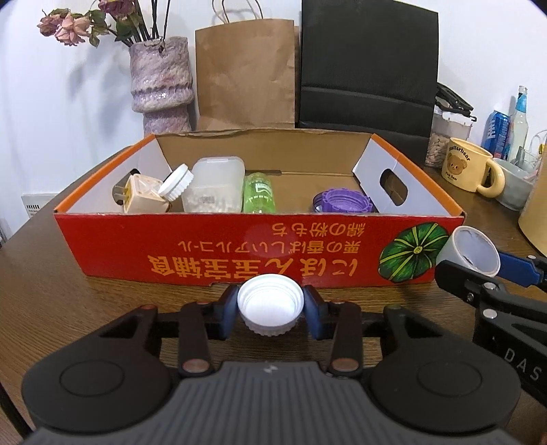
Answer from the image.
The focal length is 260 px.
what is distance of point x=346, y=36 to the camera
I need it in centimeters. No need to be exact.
~33 centimeters
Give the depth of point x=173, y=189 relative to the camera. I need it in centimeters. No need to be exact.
~24 centimeters
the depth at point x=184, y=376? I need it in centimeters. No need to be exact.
~5 centimeters
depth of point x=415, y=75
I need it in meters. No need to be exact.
~0.34 meters
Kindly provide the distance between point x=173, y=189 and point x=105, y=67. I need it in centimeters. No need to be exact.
~57 centimeters
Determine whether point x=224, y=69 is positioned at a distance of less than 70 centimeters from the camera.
yes
